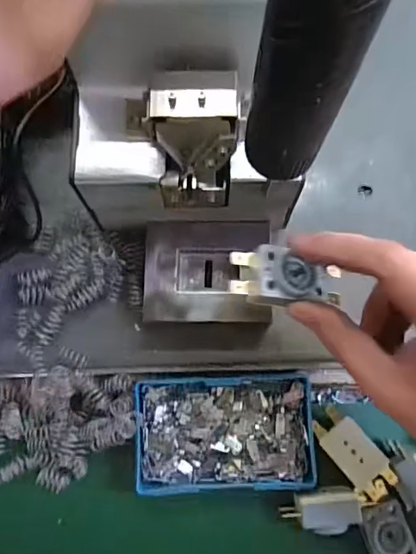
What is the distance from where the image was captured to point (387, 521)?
0.962ft

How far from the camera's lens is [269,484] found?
29.8cm

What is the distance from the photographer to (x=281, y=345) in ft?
1.00

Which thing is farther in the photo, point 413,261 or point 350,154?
point 350,154

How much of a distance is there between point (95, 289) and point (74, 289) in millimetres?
13

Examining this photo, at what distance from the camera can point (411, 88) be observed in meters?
0.36

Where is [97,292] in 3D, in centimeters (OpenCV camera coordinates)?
(-7.3, 1.0, 30.5)

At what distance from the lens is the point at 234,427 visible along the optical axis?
12.41 inches

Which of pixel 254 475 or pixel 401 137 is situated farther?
pixel 401 137

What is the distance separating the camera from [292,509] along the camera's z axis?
300 millimetres

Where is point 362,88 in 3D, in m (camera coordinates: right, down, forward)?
(0.120, -0.146, 0.357)

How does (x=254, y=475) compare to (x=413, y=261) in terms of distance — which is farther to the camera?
(x=254, y=475)

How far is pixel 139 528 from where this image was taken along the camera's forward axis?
1.025 ft

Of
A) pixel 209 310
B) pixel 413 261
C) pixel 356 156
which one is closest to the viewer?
pixel 413 261

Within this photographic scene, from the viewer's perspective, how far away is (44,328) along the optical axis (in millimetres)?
297

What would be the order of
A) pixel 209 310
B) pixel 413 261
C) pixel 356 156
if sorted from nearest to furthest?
pixel 413 261 → pixel 209 310 → pixel 356 156

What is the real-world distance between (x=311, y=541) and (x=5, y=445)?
8.43 inches

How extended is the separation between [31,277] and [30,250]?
0.061 feet

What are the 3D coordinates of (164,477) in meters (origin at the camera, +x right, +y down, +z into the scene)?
(-0.028, 0.131, 0.303)

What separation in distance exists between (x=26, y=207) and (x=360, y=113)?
25.3 cm

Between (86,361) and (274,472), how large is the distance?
0.14 m

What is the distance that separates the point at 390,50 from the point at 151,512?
391 millimetres

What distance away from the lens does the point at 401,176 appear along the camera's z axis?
0.34 m
